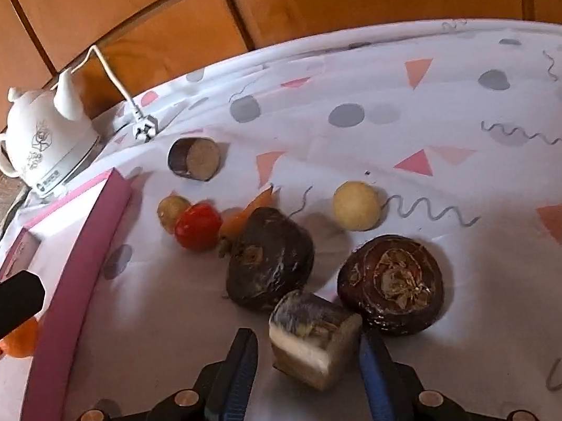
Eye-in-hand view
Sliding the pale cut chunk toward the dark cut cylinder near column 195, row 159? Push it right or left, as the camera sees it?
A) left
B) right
A) left
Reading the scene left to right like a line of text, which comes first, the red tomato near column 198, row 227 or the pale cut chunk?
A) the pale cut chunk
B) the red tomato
B) the red tomato
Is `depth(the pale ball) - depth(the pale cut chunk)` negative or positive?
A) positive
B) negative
A) positive
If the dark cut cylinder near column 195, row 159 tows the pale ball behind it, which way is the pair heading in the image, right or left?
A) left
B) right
A) left
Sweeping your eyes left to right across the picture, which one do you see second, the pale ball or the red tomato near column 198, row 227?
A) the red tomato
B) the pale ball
B) the pale ball
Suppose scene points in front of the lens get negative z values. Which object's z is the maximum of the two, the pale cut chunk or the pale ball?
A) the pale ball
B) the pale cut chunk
B) the pale cut chunk
